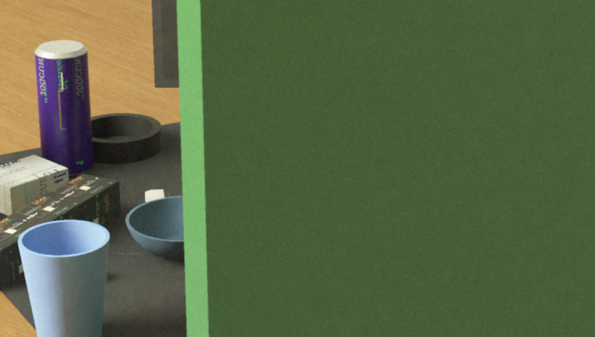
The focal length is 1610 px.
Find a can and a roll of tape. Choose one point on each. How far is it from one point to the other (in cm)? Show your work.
Can: at (64, 105), depth: about 162.6 cm
Roll of tape: at (125, 147), depth: about 169.0 cm
Difference in the image plane: about 6.9 cm
Depth difference = 169.0 - 162.6 = 6.4 cm
Total distance = sqrt(difference in the image plane^2 + depth difference^2) = sqrt(6.9^2 + 6.4^2) = 9.4 cm
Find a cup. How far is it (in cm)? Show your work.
Location: (67, 277)
Edge pixels: (25, 278), (105, 278)
Size in pixels = 105 - 25 = 80 px
Real size: about 6.3 cm
Depth = focal length * real size / size in pixels = 1610 * 6.3 / 80 = 126.8 cm
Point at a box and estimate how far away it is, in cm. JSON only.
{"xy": [28, 182], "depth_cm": 156.5}
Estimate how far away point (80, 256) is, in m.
1.268
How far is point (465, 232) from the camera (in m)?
1.014
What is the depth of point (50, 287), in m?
1.278
